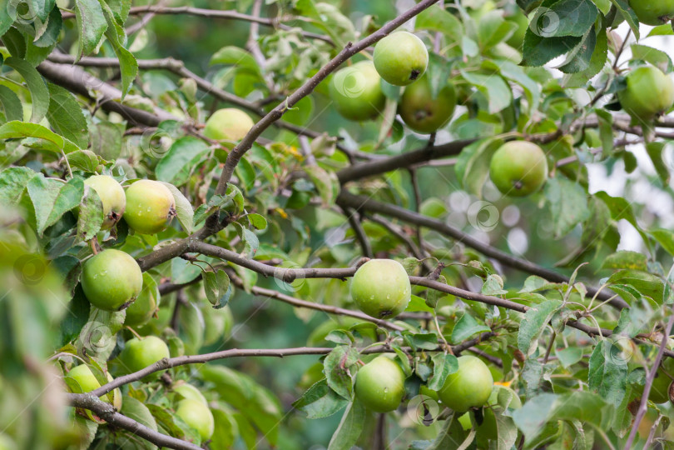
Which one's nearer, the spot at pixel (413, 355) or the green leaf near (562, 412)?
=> the green leaf near (562, 412)
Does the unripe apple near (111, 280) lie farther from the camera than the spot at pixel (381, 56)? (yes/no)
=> no
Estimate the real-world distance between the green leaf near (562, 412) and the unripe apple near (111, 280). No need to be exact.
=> 388 mm
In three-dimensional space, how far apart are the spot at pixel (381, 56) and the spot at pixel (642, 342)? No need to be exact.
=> 393 mm
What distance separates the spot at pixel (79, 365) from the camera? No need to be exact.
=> 980 mm
